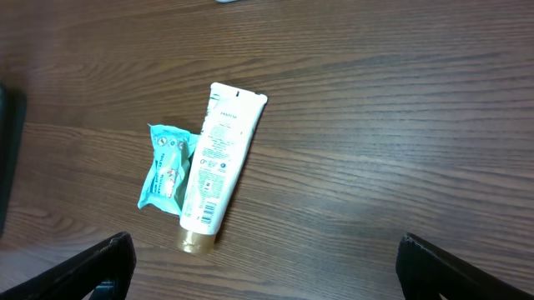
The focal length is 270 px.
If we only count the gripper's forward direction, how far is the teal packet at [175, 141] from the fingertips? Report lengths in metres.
0.269 m.

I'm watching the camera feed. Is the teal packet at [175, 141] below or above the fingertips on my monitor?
Above.

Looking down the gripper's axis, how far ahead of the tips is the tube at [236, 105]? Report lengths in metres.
0.269 m.

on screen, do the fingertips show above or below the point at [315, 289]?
Above.

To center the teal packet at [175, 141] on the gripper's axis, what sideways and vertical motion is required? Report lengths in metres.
Left by 0.124 m, then down by 0.073 m.

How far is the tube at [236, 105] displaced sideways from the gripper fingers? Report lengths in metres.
Left by 0.038 m.

